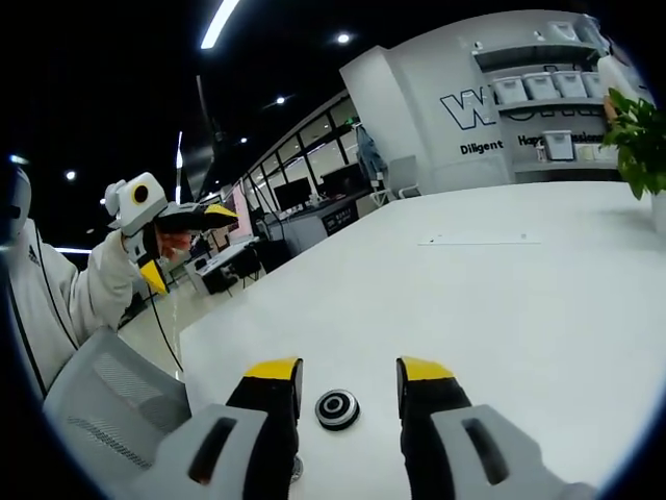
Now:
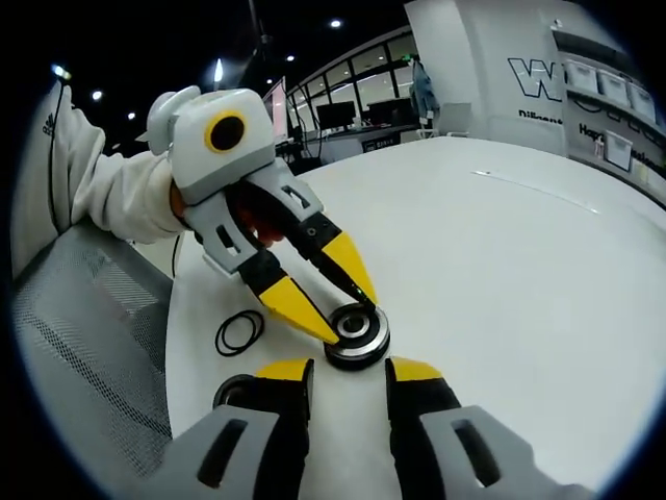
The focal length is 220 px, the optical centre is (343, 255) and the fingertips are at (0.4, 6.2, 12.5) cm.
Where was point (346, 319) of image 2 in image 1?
[328, 401]
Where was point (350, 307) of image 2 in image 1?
[329, 393]
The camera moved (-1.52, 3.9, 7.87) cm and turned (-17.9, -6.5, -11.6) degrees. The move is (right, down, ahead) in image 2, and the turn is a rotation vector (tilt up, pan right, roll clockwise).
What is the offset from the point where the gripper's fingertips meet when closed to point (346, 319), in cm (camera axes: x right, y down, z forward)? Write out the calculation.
Same point in image 1: (328, 401)
Lens distortion: too large to triangulate
Depth ≈ 13.2 cm
Right of the camera = (x − centre x) × depth ÷ focal length = (346 − 343) × 13.2 ÷ 220 = 0.2 cm
Down from the camera = (y − centre y) × depth ÷ focal length = (319 − 255) × 13.2 ÷ 220 = 3.8 cm
From the fingertips = (right, down, depth) − fingertips = (0.2, 3.8, 13.2) − (0.4, 6.2, 12.5) = (-0.2, -2.4, 0.7) cm
Between the fingers? no
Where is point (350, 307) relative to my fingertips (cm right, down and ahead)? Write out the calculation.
Same point in image 1: (329, 393)
Lens distortion: too large to triangulate
Depth ≈ 13.8 cm
Right of the camera = (x − centre x) × depth ÷ focal length = (350 − 343) × 13.8 ÷ 220 = 0.4 cm
Down from the camera = (y − centre y) × depth ÷ focal length = (307 − 255) × 13.8 ÷ 220 = 3.3 cm
From the fingertips = (right, down, depth) − fingertips = (0.4, 3.3, 13.8) − (0.4, 6.2, 12.5) = (0.0, -2.9, 1.3) cm
Between the fingers? no
